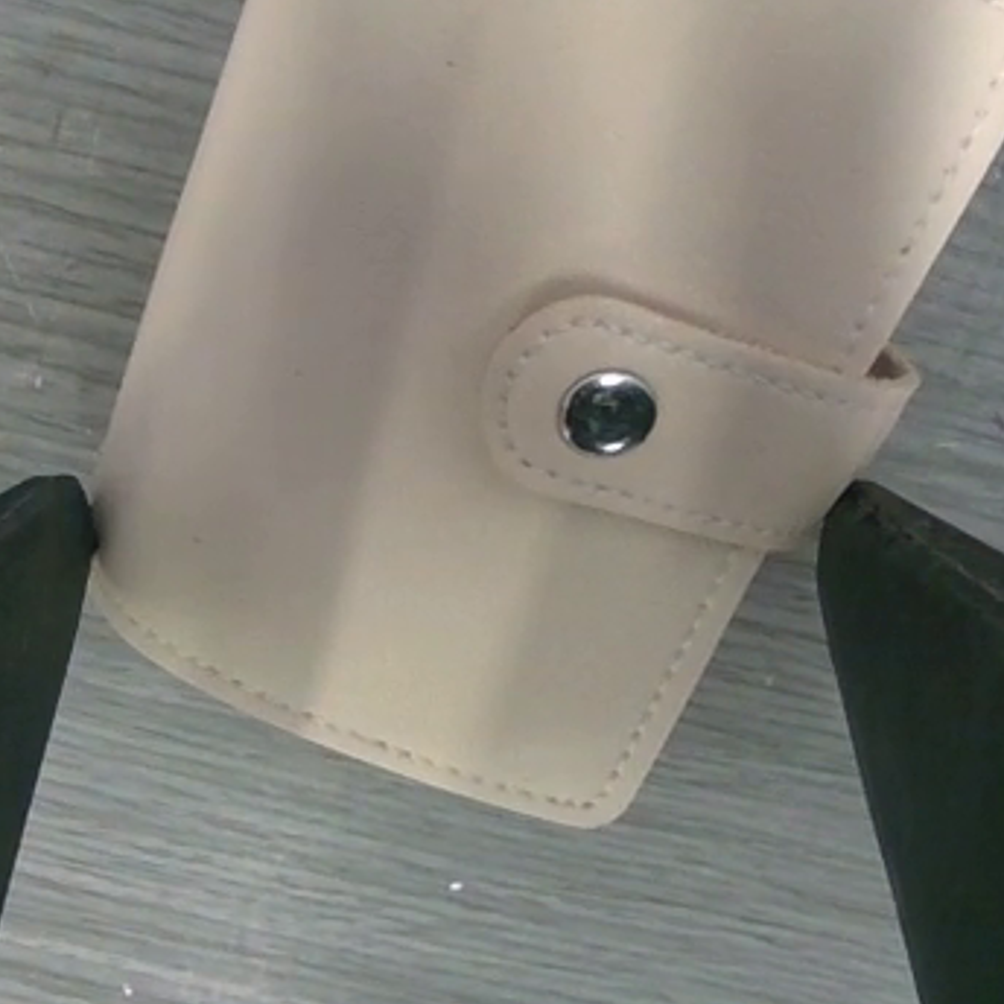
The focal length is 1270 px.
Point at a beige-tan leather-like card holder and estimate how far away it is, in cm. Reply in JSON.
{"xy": [626, 86], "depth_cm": 11.8}
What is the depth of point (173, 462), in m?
0.137
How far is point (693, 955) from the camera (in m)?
0.180
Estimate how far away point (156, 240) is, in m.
0.148
